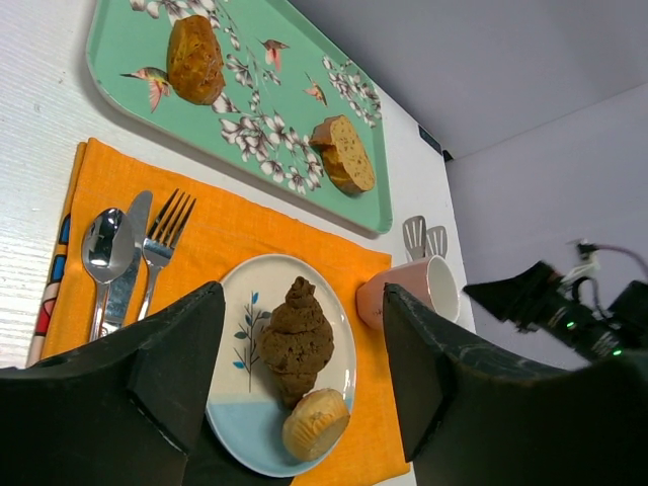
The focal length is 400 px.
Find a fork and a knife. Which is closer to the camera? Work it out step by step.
Fork: pixel (163, 237), depth ≈ 33.2 cm
Knife: pixel (119, 293), depth ≈ 29.5 cm
Compare the depths: 29.5 < 33.2
Answer: knife
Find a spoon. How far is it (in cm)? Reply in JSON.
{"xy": [108, 243], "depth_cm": 28.8}
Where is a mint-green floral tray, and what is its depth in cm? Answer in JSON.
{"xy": [289, 80], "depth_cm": 53.7}
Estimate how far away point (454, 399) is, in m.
0.07
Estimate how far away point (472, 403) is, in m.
0.06
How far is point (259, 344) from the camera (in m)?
0.35
